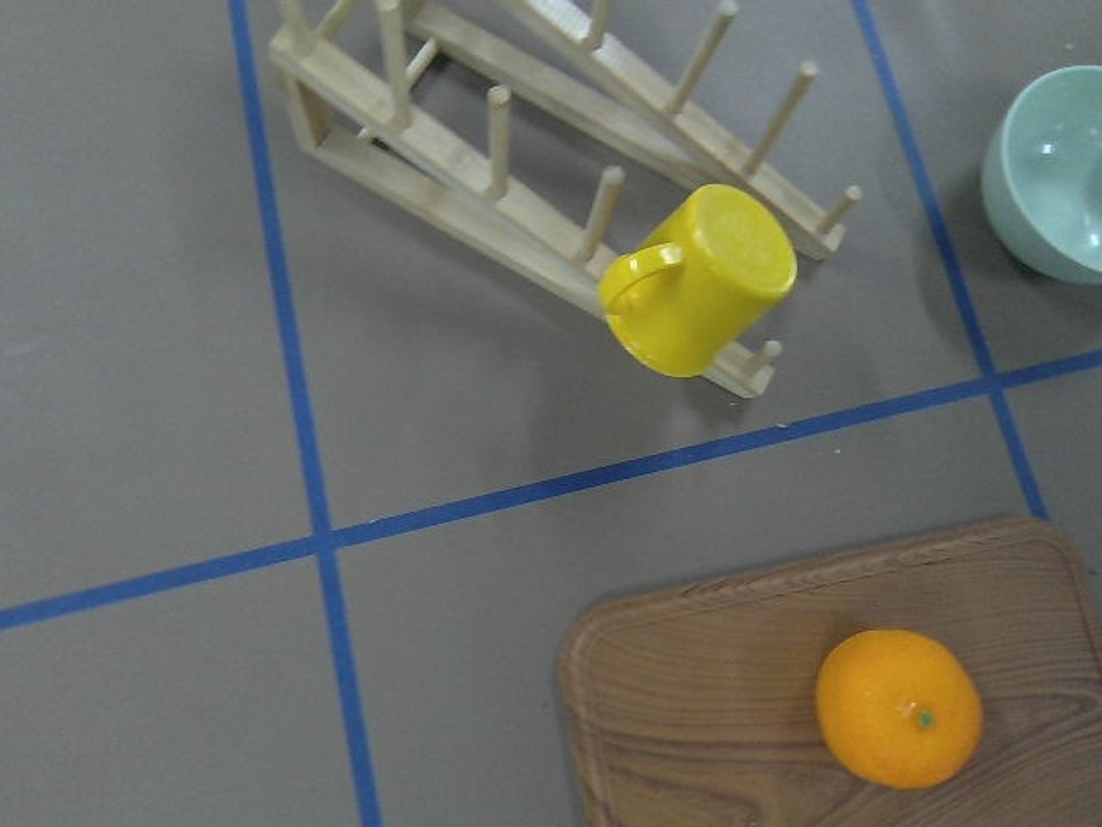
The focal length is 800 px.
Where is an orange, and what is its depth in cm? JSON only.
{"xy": [897, 702], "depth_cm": 36.4}
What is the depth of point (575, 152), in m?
0.469
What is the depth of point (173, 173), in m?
0.449
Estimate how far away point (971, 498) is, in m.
0.460
